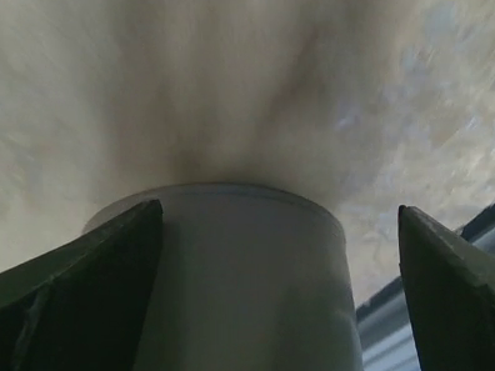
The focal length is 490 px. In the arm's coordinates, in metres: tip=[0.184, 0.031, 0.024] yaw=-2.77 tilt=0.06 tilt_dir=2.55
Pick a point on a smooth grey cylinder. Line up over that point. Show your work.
Smooth grey cylinder: pixel (235, 311)
Where the gripper would land: (278, 208)
Gap right in the picture ~ -0.012 m
Gap up in the picture ~ -0.003 m
Picture right, in the arm's axes = (cos(yaw), sin(yaw)) = (cos(-2.77), sin(-2.77)) = (-0.932, -0.363)
Picture up, in the arm's axes = (-sin(yaw), cos(yaw)) = (0.363, -0.932)
Move = gap right * picture right + gap up * picture up = -0.012 * (-0.932, -0.363) + (-0.003) * (0.363, -0.932) = (0.010, 0.007) m
New position = tip + move = (0.184, 0.031) + (0.010, 0.007) = (0.194, 0.038) m
Distance to move = sqrt(0.010**2 + 0.007**2) = 0.012 m
Lined up before the move (within 0.02 m)? 0.012 < 0.02, so yes
